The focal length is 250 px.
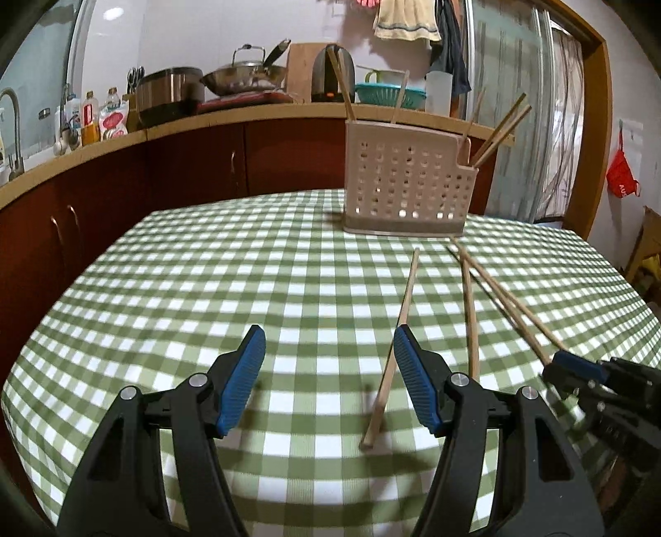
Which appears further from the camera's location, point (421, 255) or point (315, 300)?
point (421, 255)

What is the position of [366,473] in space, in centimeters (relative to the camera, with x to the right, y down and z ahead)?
(1.9, 11.0, 10.1)

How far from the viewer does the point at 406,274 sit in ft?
0.849

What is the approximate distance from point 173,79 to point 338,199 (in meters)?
0.781

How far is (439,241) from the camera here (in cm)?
32.8

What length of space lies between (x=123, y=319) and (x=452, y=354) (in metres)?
0.291

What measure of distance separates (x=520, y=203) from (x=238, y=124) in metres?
1.761

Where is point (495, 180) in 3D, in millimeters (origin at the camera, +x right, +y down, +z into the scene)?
(1102, -571, 1362)

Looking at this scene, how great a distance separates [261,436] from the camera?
0.118 metres

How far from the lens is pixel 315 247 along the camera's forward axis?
300 millimetres

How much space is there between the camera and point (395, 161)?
27.9cm

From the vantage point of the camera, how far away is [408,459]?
0.351 ft

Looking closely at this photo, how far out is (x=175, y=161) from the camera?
2.063ft

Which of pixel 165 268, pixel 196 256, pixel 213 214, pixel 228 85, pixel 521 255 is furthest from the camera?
pixel 228 85

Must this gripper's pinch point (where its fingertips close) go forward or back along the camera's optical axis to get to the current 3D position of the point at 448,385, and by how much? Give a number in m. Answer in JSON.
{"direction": "back", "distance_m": 0.059}

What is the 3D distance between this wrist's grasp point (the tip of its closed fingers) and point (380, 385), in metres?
0.057

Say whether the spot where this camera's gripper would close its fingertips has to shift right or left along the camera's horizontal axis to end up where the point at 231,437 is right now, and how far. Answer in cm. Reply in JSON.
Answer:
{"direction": "left", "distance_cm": 5.7}

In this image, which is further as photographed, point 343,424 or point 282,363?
point 282,363

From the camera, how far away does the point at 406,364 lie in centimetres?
9.8

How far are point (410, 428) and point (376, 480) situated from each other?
3.9 centimetres

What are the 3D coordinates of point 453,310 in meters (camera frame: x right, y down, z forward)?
(0.114, 0.040, 0.212)

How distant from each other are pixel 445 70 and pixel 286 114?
82.1 cm

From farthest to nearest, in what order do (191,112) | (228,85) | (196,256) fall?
1. (191,112)
2. (228,85)
3. (196,256)

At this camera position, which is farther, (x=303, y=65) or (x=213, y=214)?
(x=303, y=65)

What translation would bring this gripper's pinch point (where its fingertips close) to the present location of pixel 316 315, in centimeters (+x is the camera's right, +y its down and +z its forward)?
(-1.1, 0.5, 7.5)

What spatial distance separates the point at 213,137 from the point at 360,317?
664 millimetres

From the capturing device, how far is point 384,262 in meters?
0.276
